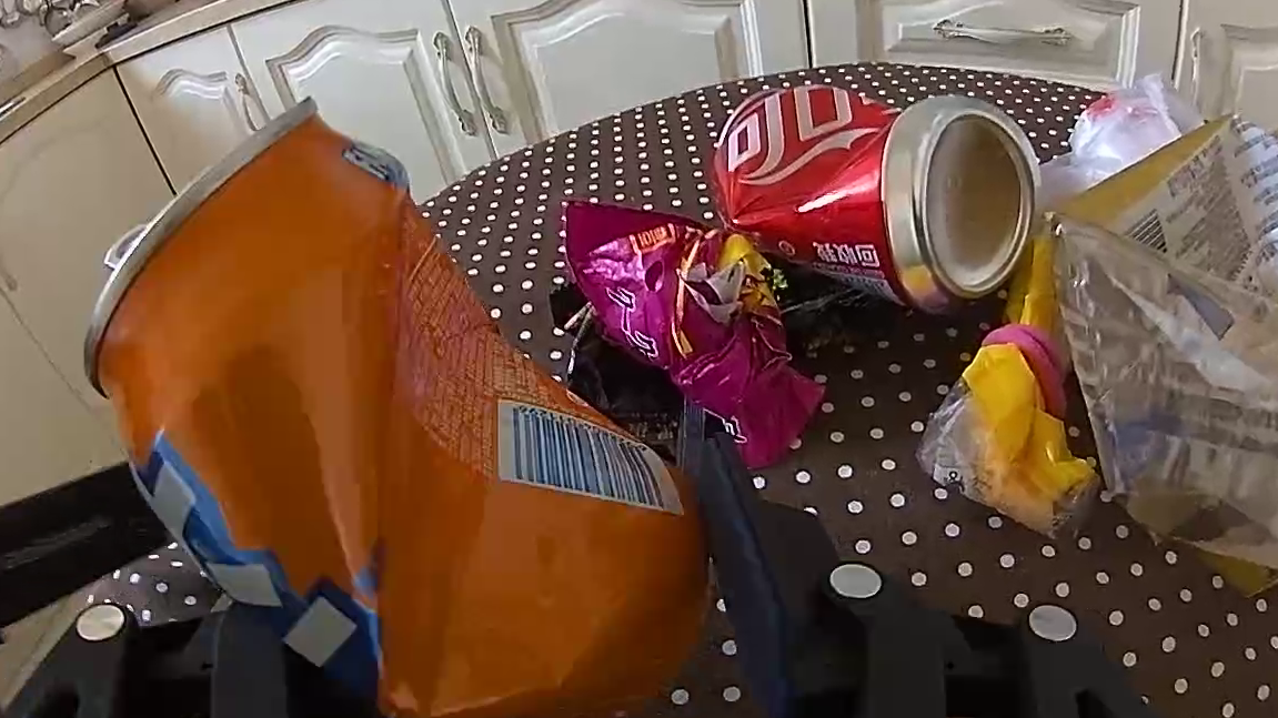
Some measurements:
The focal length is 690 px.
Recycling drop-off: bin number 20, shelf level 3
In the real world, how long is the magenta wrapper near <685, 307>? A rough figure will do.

I make the magenta wrapper near <685, 307> about 9 centimetres.

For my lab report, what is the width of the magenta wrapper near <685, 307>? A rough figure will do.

About 4 centimetres.

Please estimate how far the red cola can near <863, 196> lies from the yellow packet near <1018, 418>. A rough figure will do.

It's about 7 centimetres.

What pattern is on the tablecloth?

White polka dots on dark brown

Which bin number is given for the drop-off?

Bin number 20

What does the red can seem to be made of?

Metal

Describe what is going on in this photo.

A black gripper is around a crushed orange can above a table covered with a dark, white-dotted cloth. On the table are a red can, a crumpled magenta wrapper and several pieces of plastic packaging. Cream-coloured cabinets stand in the background.

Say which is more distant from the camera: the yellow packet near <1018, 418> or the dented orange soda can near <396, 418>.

Looks like the yellow packet.

